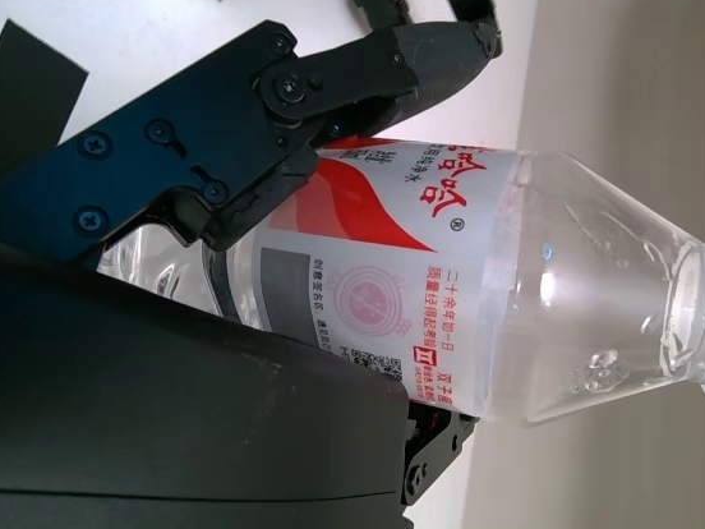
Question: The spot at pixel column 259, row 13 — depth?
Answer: 28.7 cm.

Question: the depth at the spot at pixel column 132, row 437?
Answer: Depth: 5.7 cm.

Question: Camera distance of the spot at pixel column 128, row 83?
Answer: The camera is 22.4 cm from the spot at pixel column 128, row 83.

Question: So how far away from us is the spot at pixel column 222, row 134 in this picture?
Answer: 7.8 cm from the camera.

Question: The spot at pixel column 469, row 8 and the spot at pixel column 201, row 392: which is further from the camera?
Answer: The spot at pixel column 469, row 8 is the farther one.

